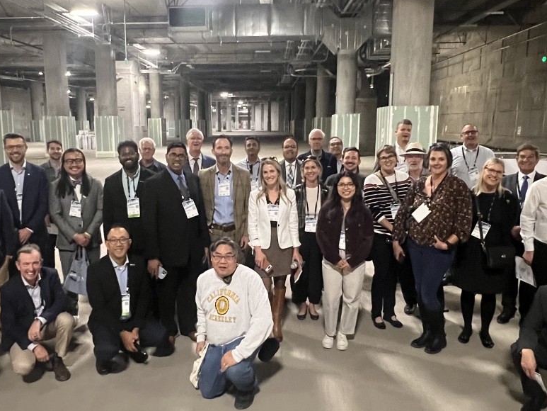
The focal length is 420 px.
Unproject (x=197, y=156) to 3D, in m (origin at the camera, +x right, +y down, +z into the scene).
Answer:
(-0.79, -0.50, 4.32)

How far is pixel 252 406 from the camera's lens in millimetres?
2469

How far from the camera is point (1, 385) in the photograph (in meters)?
2.58

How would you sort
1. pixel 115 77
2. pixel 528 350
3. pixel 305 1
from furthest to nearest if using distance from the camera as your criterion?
pixel 115 77
pixel 305 1
pixel 528 350

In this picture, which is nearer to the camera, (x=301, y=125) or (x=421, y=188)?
(x=421, y=188)

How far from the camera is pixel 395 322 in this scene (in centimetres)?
347

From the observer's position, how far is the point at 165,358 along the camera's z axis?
2.95 metres

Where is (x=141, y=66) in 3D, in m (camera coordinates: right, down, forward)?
(-5.86, -6.15, 18.16)

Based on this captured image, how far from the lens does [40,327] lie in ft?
8.62

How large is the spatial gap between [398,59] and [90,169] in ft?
29.2

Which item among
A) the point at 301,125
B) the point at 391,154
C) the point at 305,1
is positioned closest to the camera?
the point at 391,154

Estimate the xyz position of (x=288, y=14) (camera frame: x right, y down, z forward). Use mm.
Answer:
(355, -4729, 10327)

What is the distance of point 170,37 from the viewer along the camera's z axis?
12.3 m

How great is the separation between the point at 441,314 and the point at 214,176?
1870mm

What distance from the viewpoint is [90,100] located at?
3221 centimetres

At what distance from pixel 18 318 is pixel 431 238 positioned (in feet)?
8.89

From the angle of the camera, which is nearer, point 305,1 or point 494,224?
point 494,224

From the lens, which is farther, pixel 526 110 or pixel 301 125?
pixel 301 125

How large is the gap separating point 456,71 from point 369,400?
1577 cm

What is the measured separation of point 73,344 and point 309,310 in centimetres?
187

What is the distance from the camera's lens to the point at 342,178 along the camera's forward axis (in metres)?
2.83

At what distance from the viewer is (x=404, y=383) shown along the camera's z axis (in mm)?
2736

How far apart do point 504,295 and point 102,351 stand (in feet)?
10.1
